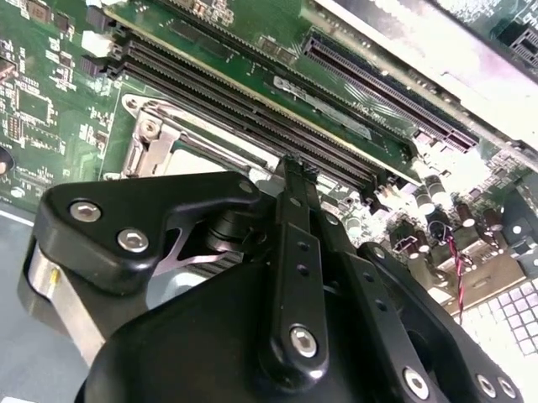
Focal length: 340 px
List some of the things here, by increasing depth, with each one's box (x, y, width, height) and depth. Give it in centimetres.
- green RAM module: [105, 1, 314, 182]; 14.9 cm
- green motherboard: [0, 0, 538, 212]; 17.3 cm
- red and black wire: [446, 236, 18, 89]; 17.5 cm

